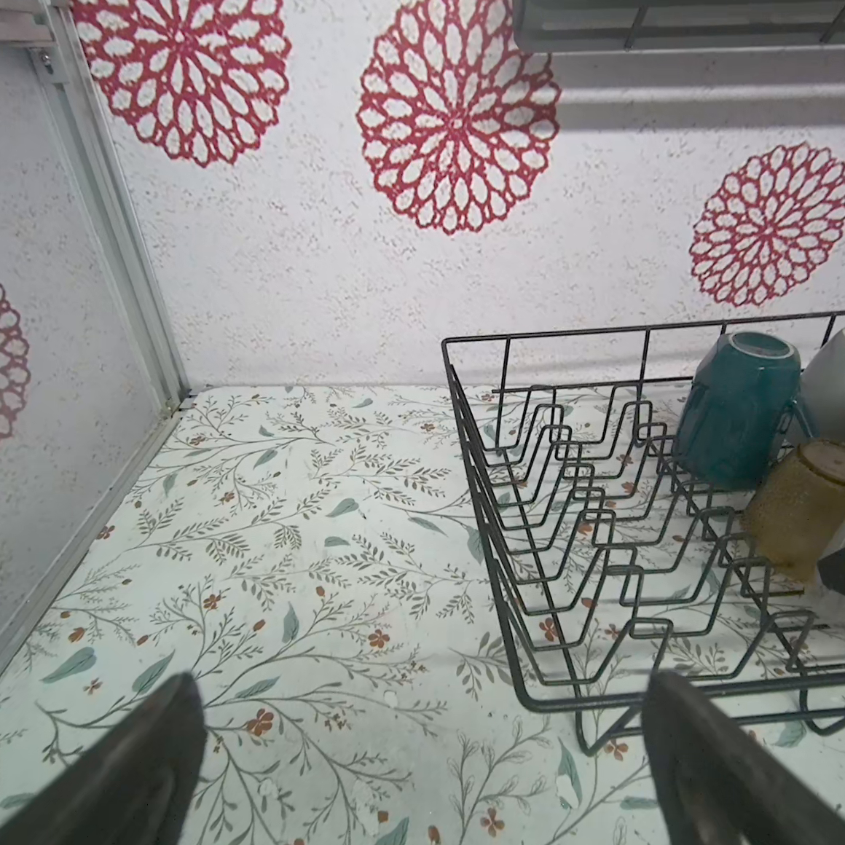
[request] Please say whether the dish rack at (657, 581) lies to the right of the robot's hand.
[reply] yes
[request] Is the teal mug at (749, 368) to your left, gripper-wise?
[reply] no
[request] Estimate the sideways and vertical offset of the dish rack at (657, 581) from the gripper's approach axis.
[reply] 17.2 centimetres right, 19.0 centimetres down
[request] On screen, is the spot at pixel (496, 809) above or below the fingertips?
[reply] below
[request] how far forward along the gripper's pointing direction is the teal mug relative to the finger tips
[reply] approx. 29.6 centimetres
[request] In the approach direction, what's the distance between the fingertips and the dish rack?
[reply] approx. 22.5 centimetres
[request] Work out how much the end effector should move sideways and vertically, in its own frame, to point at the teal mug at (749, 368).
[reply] 24.5 centimetres right, 5.0 centimetres down
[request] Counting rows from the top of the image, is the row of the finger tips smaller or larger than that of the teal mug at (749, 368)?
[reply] larger
